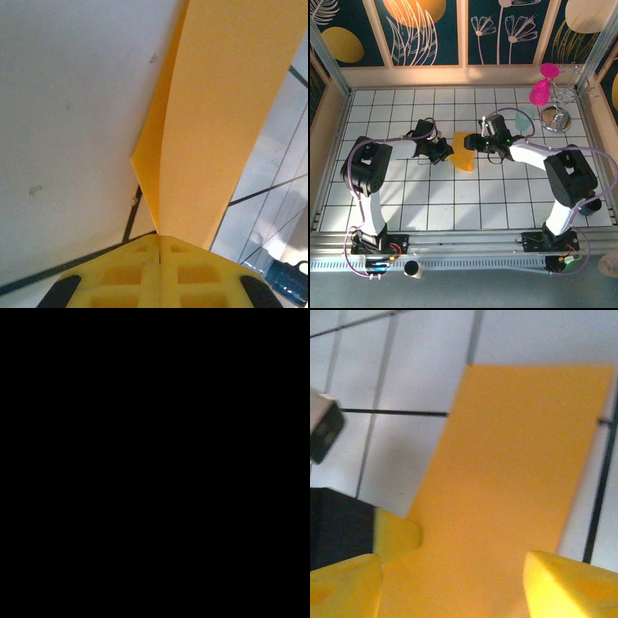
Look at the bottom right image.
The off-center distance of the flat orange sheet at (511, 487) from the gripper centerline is 3.9 centimetres to the right.
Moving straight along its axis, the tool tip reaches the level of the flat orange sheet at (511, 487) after 7.2 centimetres.
